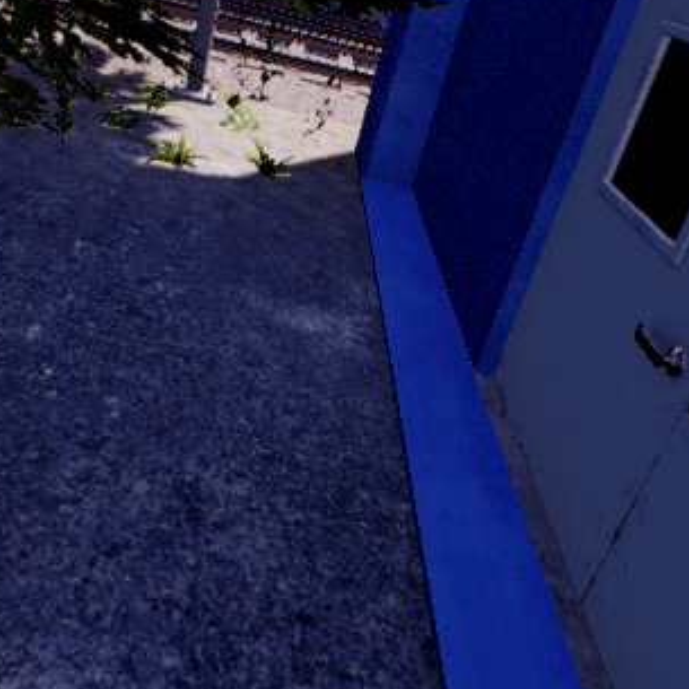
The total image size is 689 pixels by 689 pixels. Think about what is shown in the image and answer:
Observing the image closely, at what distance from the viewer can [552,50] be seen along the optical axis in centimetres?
384

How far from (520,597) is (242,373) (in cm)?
164

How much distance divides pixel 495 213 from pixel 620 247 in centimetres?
134

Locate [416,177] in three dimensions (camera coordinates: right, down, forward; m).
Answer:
(0.68, -1.59, 6.62)

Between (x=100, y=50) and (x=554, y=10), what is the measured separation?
6.17 m

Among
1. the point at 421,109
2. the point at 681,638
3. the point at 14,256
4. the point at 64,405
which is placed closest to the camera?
the point at 681,638

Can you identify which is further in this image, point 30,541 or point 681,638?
point 30,541

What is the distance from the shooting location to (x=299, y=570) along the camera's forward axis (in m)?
2.88

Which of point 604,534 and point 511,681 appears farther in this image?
point 604,534

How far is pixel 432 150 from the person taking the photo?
6.19m

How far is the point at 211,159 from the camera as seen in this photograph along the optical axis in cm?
626

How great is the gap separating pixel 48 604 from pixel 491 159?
11.4ft

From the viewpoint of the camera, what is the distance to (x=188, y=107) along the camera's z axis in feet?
24.3

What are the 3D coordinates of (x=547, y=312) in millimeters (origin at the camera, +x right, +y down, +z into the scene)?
(1021, -185, 3683)

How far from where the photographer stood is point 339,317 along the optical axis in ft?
14.8

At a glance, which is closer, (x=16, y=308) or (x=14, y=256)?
(x=16, y=308)

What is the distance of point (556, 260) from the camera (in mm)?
3663

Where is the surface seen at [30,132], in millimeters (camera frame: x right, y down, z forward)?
(-2619, -1784, 5750)

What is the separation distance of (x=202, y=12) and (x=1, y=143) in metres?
2.92

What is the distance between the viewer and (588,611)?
117 inches

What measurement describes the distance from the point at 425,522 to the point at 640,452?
0.92m

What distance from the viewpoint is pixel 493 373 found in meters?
4.28

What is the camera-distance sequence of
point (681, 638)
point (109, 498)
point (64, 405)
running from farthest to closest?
1. point (64, 405)
2. point (109, 498)
3. point (681, 638)
